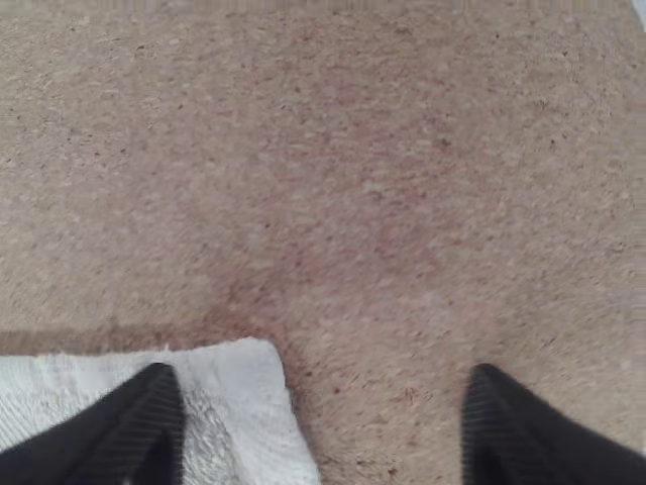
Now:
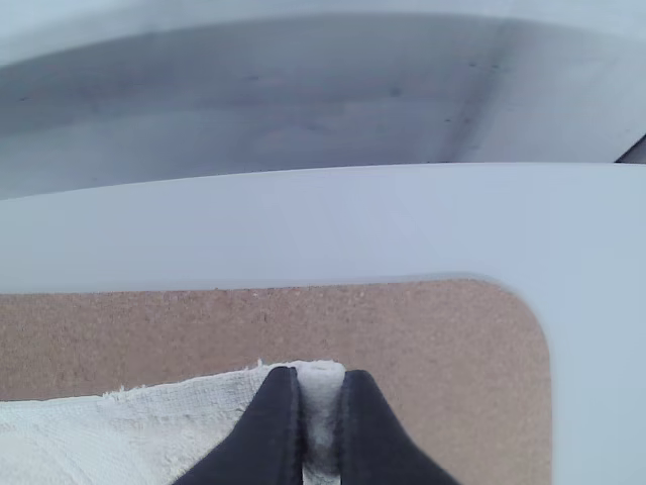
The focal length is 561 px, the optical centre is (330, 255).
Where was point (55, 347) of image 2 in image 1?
out of view
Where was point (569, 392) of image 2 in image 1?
out of view
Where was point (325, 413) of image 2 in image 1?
moved
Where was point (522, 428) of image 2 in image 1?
[612, 210]
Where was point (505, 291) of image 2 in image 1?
out of view
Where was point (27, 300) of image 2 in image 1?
out of view
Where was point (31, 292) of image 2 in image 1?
out of view
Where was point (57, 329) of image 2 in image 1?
out of view
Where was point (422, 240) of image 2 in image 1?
out of view
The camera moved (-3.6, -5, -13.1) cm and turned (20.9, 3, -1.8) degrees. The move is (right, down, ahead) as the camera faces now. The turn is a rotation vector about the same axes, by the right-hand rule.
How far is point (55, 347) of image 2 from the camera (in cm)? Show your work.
Same point in image 1: out of view, so can't triangulate
Depth ≈ 23.6 cm
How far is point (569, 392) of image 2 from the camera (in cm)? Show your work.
Same point in image 1: out of view, so can't triangulate
Depth ≈ 23.6 cm
